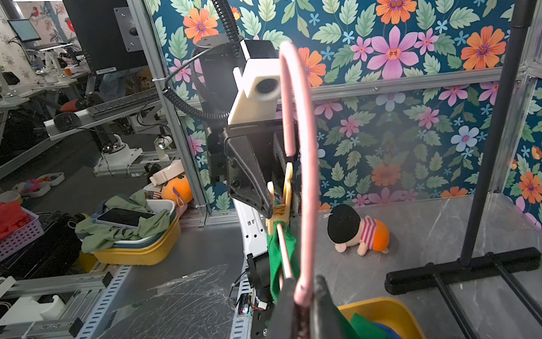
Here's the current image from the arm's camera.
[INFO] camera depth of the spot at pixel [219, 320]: 68.3 cm
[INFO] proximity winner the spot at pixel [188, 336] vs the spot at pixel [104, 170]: The spot at pixel [188, 336]
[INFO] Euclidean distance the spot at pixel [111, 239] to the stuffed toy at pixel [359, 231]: 69.5 cm
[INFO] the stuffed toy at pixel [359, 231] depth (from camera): 73.8 cm
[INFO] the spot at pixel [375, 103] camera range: 76.0 cm
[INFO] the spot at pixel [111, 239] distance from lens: 79.8 cm
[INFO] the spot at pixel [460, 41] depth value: 63.8 cm
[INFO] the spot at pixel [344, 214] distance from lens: 75.7 cm
